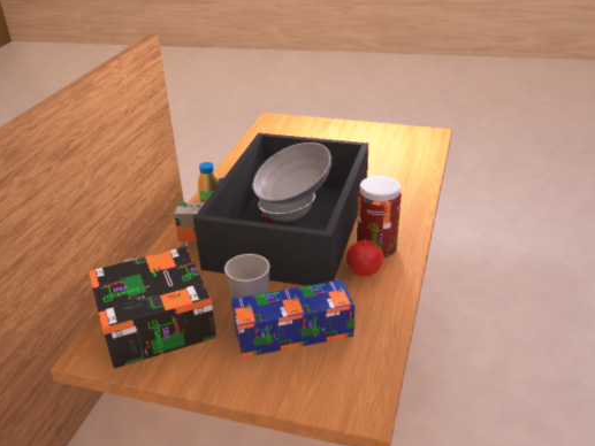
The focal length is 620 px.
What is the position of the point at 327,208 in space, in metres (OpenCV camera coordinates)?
(0.066, -0.031, 1.371)

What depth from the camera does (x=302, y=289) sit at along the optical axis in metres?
1.029

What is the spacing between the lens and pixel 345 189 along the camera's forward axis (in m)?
1.207

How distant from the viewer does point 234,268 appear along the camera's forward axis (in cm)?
107.5

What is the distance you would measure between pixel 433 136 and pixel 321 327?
852mm

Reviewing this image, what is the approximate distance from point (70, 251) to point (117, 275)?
0.548 m

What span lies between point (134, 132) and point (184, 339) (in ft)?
2.989

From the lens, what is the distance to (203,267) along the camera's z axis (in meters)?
1.191

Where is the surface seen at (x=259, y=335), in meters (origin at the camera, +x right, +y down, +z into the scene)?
(-0.061, 0.179, 0.975)

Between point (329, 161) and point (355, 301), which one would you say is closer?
point (355, 301)

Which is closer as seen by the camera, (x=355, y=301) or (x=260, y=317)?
(x=260, y=317)

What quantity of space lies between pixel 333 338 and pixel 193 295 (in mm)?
241

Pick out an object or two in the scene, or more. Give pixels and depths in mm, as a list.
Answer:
- jar (379, 213): 1149 mm
- cup (245, 271): 1091 mm
- box (292, 317): 973 mm

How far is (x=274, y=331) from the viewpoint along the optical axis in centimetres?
97.9

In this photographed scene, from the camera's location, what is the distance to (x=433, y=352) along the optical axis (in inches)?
73.26

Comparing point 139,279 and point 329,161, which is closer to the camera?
point 139,279

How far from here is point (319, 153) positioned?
132.3 centimetres

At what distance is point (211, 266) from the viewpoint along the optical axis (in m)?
1.184
